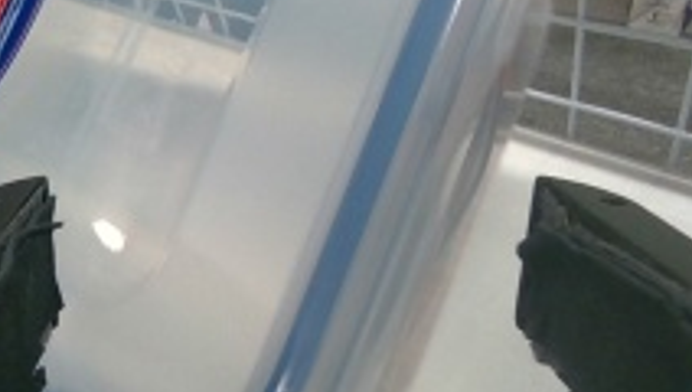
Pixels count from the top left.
Question: Which is nearer in depth, the spot at (1, 354) or the spot at (4, 161)?
(a) the spot at (4, 161) (b) the spot at (1, 354)
Answer: b

Question: Now determine: the spot at (631, 318) or the spot at (608, 83), which is farther from the camera?
(a) the spot at (608, 83) (b) the spot at (631, 318)
Answer: a

Question: What's the depth to the spot at (664, 302)?
(a) 14.1cm (b) 8.4cm (c) 40.2cm (d) 23.9cm
Answer: b

Question: I need to know: is the spot at (21, 370) over 20cm from the camera?
(a) Yes (b) No
Answer: b

Question: Estimate the distance from the camera to the spot at (598, 249).
(a) 5.1cm (b) 9.6cm
Answer: b

